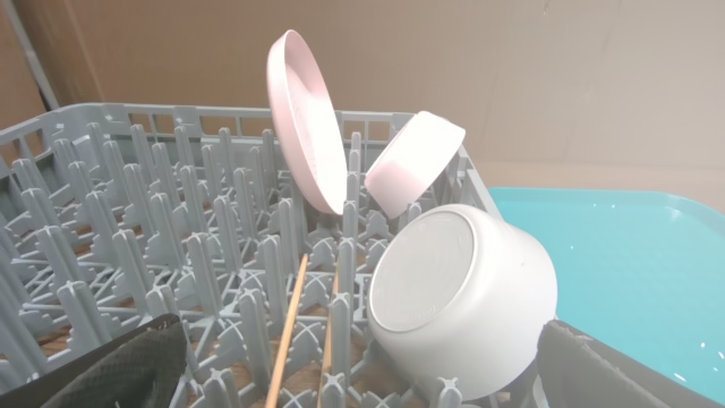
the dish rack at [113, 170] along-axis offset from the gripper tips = 330 millimetres
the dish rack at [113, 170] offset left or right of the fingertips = Left 292 millimetres
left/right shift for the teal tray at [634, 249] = Right 287 millimetres
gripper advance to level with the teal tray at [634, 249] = 255 millimetres
